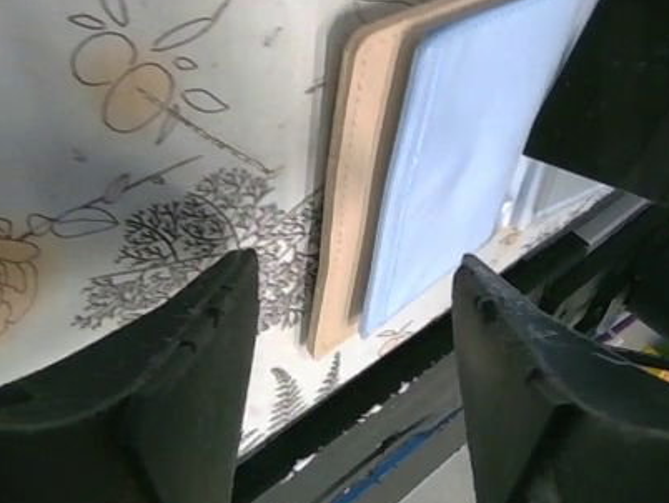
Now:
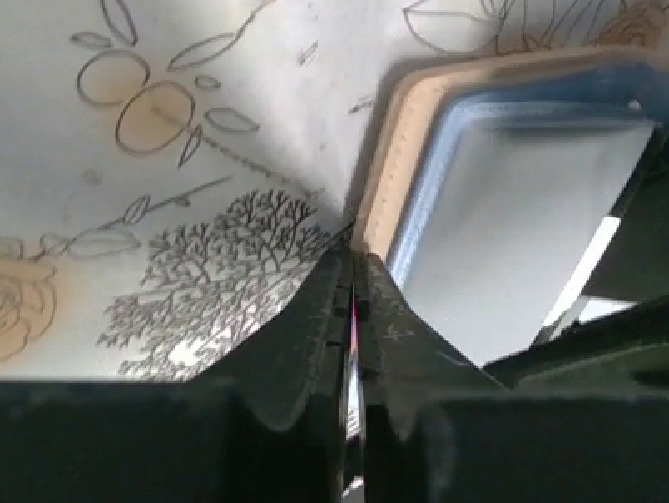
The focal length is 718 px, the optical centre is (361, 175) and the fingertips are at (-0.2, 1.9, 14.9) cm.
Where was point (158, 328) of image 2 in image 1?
[129, 309]
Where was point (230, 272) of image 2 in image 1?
[196, 250]
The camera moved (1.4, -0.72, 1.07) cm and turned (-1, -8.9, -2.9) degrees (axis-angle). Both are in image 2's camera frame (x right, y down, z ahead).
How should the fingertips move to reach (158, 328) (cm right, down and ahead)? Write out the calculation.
In image 1: (129, 309)
Lens distortion: small
Without the rotation = (129, 309) rotated by (1, 8.9, 2.9) degrees = (242, 283)
Disparity in x = 242 - 158 = 84 px
Pixels from centre = 242 - 361 = -119 px
Depth = (focal length * move right - pixels from centre * move ahead) / disparity = (718 * 1.4 - (-119) * 1.07) / 84 = (1005.2 - (-127.33)) / 84 = 1132.53 / 84 = 13.5 cm
Right of the camera = (x - centre x) * depth / focal length = (158 - 361) * 13.5 / 718 = -3.8 cm
Down from the camera = (y - centre y) * depth / focal length = (328 - 175) * 13.5 / 718 = 2.9 cm
Offset = (right, down, depth) - fingertips = (-3.8, 2.9, 13.5) - (-0.2, 1.9, 14.9) = (-3.6, 1.0, -1.4) cm
If I closed now, would that point be between the fingertips? maybe
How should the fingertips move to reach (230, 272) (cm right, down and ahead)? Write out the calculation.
In image 1: (196, 250)
Lens distortion: small
Without the rotation = (196, 250) rotated by (1, 8.9, 2.9) degrees = (307, 230)
Disparity in x = 307 - 230 = 77 px
Pixels from centre = 307 - 361 = -54 px
Depth = (focal length * move right - pixels from centre * move ahead) / disparity = (718 * 1.4 - (-54) * 1.07) / 77 = (1005.2 - (-57.78)) / 77 = 1062.98 / 77 = 13.8 cm
Right of the camera = (x - centre x) * depth / focal length = (230 - 361) * 13.8 / 718 = -2.5 cm
Down from the camera = (y - centre y) * depth / focal length = (272 - 175) * 13.8 / 718 = 1.9 cm
Offset = (right, down, depth) - fingertips = (-2.5, 1.9, 13.8) - (-0.2, 1.9, 14.9) = (-2.3, 0.0, -1.1) cm
If I closed now, would that point be between the fingertips? maybe
